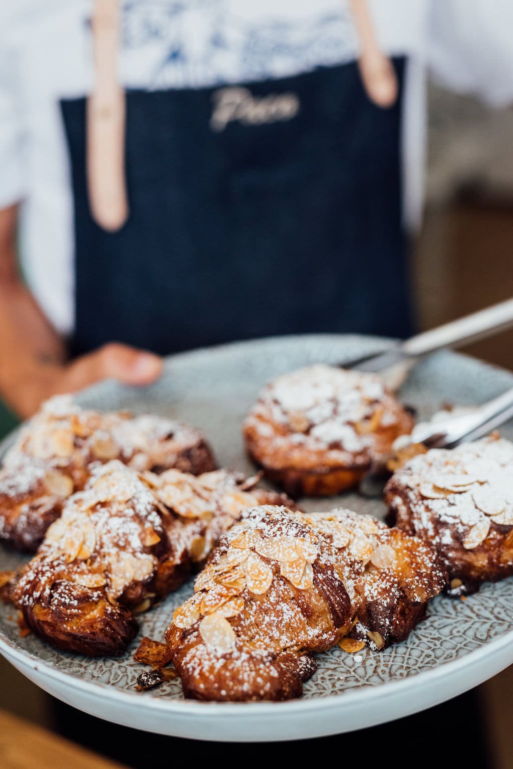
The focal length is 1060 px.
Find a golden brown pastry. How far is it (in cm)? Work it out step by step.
Pixel: (295, 600)
Edges: (138, 658), (426, 545)
Apparent span = √((426 - 138)² + (658 - 545)²) = 309 px
Physical span ≈ 14.5 cm
Depth = focal length · physical span / apparent span = 1060 · 14.5 / 309 = 49.7 cm
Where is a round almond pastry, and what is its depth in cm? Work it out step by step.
Pixel: (323, 429)
Edges: (246, 446), (405, 409)
Apparent span = √((405 - 246)² + (446 - 409)²) = 163 px
Physical span ≈ 9.9 cm
Depth = focal length · physical span / apparent span = 1060 · 9.9 / 163 = 64.4 cm
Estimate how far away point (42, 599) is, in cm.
51.8
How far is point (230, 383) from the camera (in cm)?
75.0
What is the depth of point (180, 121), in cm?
80.2
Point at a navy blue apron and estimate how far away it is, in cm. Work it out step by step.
Pixel: (246, 218)
Edges: (77, 261), (400, 181)
Apparent span = √((400 - 77)² + (261 - 181)²) = 333 px
Physical span ≈ 26.6 cm
Depth = focal length · physical span / apparent span = 1060 · 26.6 / 333 = 84.7 cm
